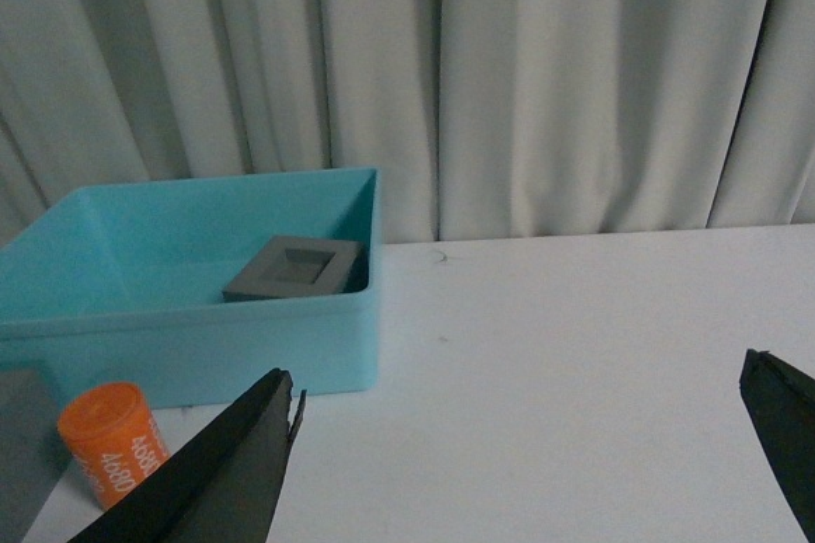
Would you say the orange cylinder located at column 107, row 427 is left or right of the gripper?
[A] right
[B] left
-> [B]
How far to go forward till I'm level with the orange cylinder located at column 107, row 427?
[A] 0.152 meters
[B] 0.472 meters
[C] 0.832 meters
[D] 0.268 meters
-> [A]
